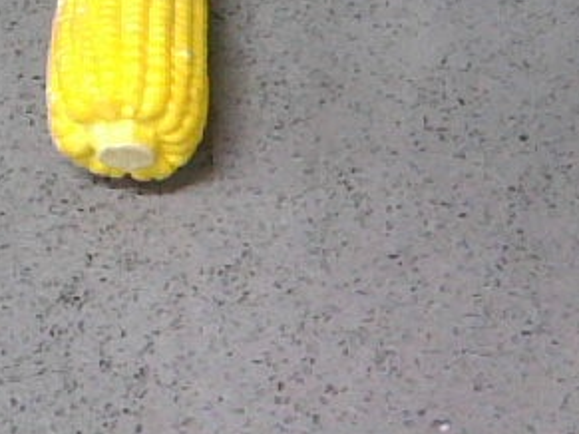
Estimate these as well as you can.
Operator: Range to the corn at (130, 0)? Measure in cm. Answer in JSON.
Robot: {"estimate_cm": 32.4}
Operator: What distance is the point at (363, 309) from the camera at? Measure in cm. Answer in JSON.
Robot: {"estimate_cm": 31.0}
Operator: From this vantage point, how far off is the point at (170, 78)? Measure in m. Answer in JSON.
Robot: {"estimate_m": 0.312}
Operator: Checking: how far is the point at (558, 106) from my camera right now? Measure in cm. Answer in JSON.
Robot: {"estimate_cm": 36.5}
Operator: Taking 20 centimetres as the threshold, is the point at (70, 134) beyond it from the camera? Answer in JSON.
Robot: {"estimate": true}
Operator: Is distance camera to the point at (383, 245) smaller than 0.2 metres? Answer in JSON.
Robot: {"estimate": false}
